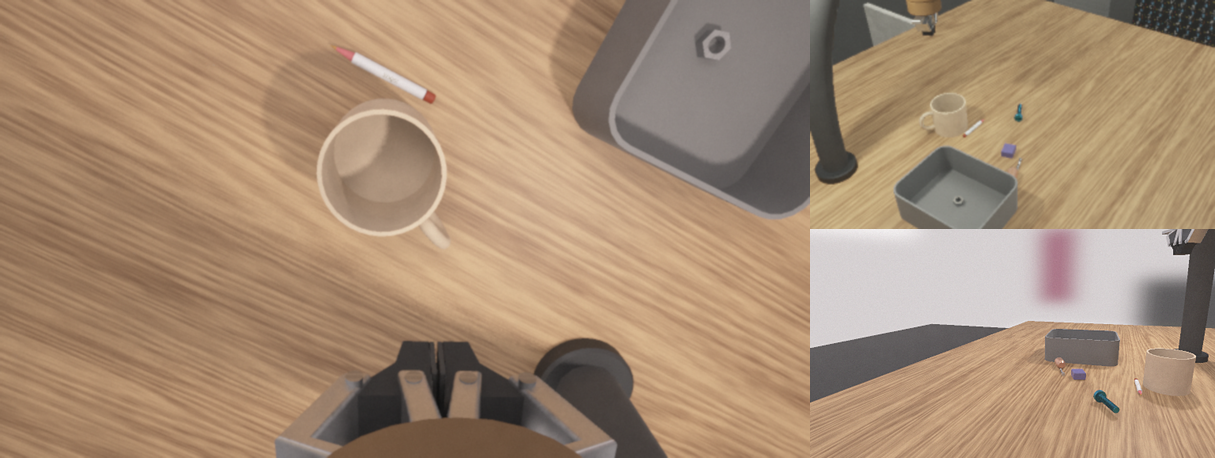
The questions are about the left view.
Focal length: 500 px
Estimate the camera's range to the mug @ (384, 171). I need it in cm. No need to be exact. roughly 40cm
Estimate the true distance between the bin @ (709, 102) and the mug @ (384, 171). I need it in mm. roughly 260mm
